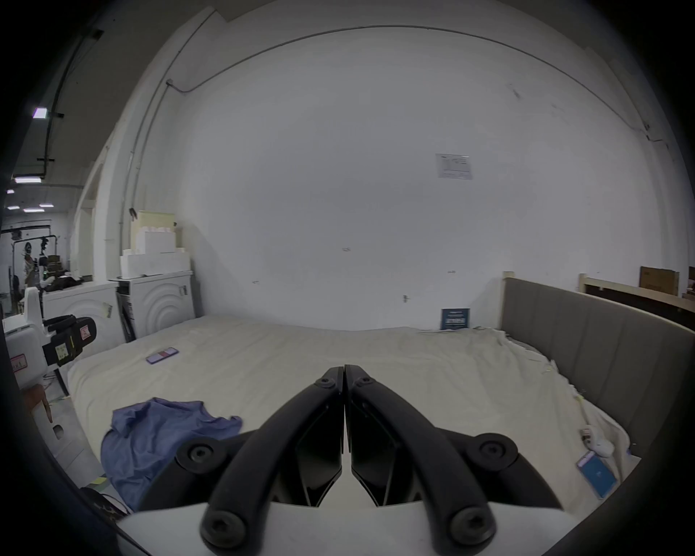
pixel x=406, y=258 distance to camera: 113.7 cm
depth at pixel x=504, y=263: 101.9 cm
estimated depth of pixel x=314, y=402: 7.0 cm
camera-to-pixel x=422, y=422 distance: 5.6 cm
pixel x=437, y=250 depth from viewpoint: 109.8 cm
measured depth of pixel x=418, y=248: 111.8 cm
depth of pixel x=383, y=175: 110.5 cm
